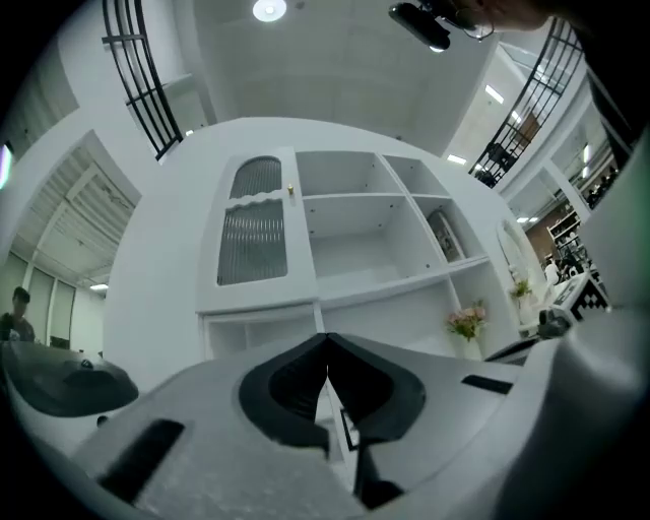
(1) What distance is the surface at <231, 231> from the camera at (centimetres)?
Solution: The depth is 39.2 cm.
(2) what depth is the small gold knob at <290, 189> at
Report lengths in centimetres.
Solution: Approximately 44.5 cm.
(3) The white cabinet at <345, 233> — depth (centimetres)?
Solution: 69.9 cm.
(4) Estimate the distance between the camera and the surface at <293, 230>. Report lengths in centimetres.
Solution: Around 39.6 cm.
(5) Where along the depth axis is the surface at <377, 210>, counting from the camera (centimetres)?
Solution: That's 58.8 cm.
